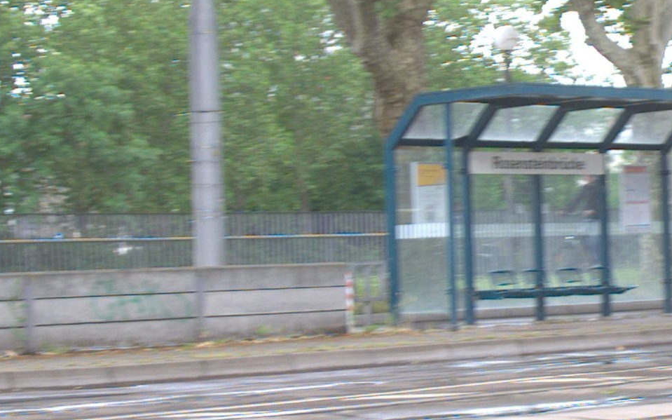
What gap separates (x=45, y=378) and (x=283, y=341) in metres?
4.21

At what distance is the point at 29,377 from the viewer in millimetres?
19071

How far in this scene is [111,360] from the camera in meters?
19.7

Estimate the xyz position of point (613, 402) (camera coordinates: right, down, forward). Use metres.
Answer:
(1.82, 1.25, 15.67)

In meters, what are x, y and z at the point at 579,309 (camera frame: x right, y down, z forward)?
(2.83, 1.15, 27.78)

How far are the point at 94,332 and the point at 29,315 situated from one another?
78 centimetres

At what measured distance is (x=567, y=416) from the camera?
574 inches

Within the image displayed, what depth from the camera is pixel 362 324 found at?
1011 inches

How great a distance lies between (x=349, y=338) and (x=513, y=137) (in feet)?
17.2

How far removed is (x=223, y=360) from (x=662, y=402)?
19.5ft

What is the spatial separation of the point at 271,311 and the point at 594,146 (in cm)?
537

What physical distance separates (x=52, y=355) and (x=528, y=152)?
25.9 ft

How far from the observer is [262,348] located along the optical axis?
21.2 metres

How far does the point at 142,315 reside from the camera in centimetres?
2361

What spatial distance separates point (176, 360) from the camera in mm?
20097

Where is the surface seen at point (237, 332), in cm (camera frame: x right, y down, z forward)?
(-99, 123, 2445)

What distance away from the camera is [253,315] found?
24.6 m

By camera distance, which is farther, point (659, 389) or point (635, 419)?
point (659, 389)

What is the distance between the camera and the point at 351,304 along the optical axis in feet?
83.8
